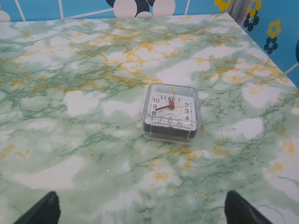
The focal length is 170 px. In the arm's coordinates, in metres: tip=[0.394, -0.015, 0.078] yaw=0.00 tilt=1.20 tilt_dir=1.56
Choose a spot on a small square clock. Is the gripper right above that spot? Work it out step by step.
Small square clock: at (171, 112)
Going straight down, the gripper lands at: (131, 223)
Offset right in the image: about 0.043 m
Offset up in the image: about 0.091 m
Image right, in the arm's axes = (cos(yaw), sin(yaw)) = (cos(0.00), sin(0.00)) = (1.000, 0.000)
Image up, in the arm's axes = (-sin(yaw), cos(yaw)) = (0.000, 1.000)
Move = offset right * image right + offset up * image up = 0.043 * (1.000, 0.000) + 0.091 * (0.000, 1.000) = (0.043, 0.091) m
Goal = tip + move = (0.394, -0.015) + (0.043, 0.091) = (0.437, 0.076) m
Length of the move = sqrt(0.043^2 + 0.091^2) = 0.101 m
Lined up (within 0.02 m)? 0.101 >= 0.02, so no
